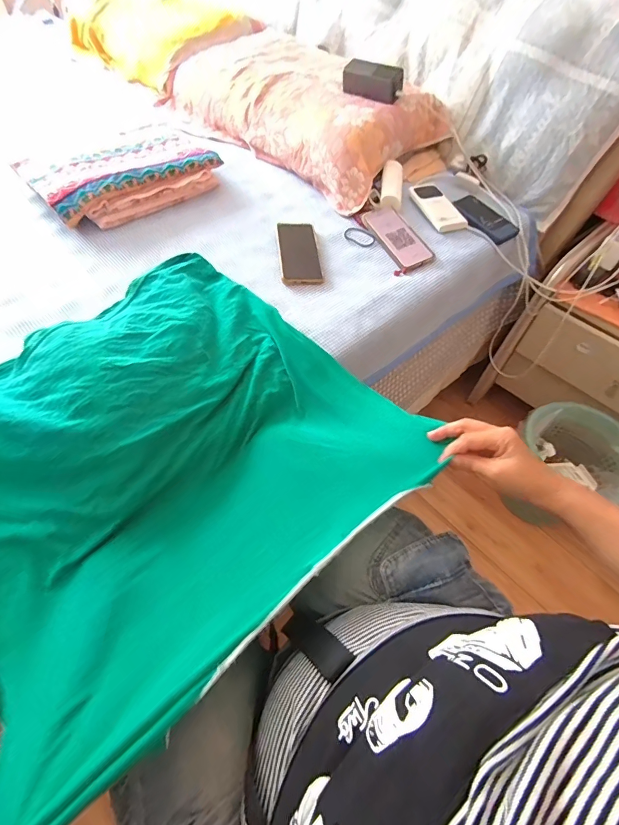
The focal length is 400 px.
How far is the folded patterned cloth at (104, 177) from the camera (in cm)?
85.1
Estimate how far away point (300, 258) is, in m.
0.759
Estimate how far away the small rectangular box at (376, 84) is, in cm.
89.7
